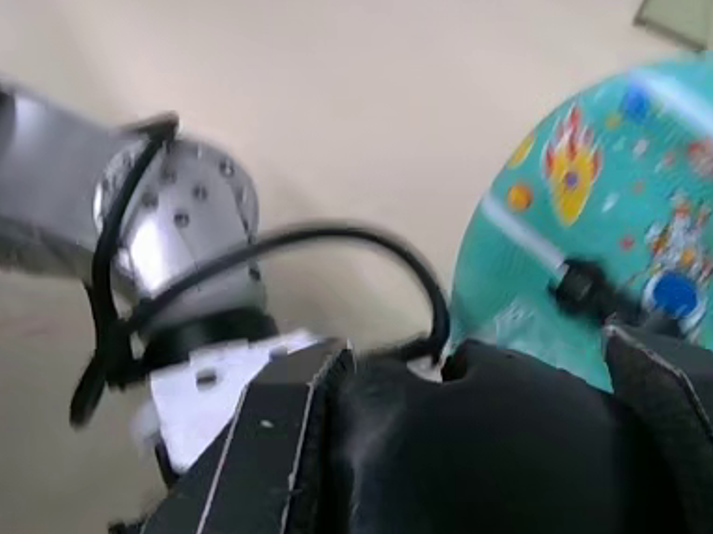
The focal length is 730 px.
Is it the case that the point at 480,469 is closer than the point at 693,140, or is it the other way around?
the point at 480,469

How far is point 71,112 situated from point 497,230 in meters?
0.162

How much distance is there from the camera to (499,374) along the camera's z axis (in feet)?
0.260

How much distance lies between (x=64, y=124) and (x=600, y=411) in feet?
0.803

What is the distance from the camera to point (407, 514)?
0.218 ft

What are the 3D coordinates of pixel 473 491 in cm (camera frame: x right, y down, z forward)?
(1.1, 2.2, 6.8)

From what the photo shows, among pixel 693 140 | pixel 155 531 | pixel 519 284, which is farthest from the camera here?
pixel 519 284

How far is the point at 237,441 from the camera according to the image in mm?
70

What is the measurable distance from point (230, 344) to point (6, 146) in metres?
0.107

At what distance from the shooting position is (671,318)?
212 mm

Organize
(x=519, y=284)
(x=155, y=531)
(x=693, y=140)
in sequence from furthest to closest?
(x=519, y=284), (x=693, y=140), (x=155, y=531)

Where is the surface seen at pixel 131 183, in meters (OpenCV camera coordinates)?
(-0.078, -0.029, 0.260)

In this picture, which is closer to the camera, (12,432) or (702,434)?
(702,434)

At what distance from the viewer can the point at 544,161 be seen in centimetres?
24.6

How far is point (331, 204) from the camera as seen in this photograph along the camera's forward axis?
15.65 inches

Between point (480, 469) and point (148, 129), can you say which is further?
point (148, 129)

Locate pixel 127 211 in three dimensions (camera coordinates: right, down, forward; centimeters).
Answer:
(-8.0, -1.9, 26.2)

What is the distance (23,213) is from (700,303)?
8.95 inches

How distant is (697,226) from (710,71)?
5.4 centimetres

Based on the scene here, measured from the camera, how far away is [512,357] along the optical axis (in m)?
0.082

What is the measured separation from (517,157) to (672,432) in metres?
0.192

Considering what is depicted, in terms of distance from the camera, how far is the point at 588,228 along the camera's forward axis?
234 mm

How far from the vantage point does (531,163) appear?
0.249 metres
